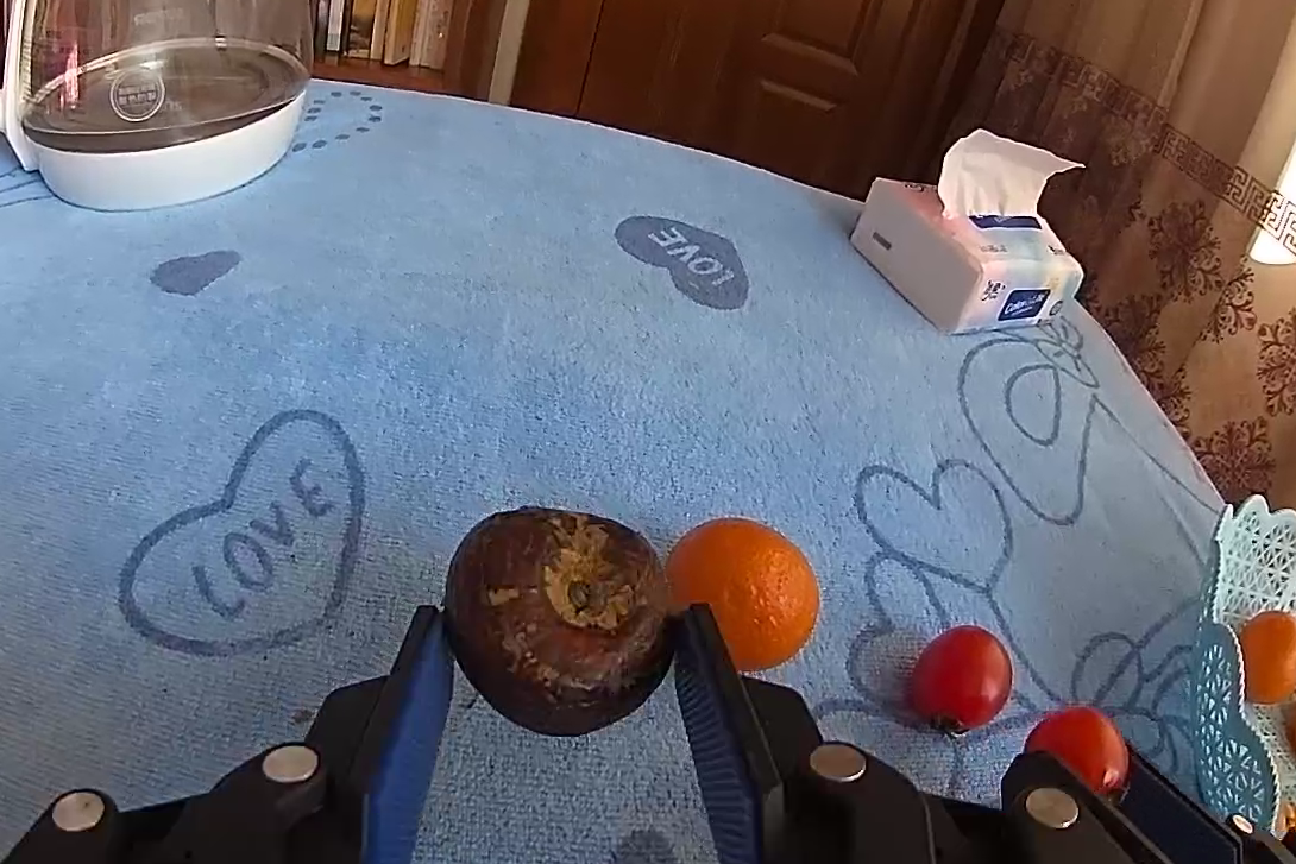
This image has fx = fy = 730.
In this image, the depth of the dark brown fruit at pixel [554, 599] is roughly 115 mm.
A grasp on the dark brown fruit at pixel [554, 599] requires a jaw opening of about 36 mm.
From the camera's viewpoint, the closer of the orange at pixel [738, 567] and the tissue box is the orange.
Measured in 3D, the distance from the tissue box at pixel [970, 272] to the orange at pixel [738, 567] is 257 mm.
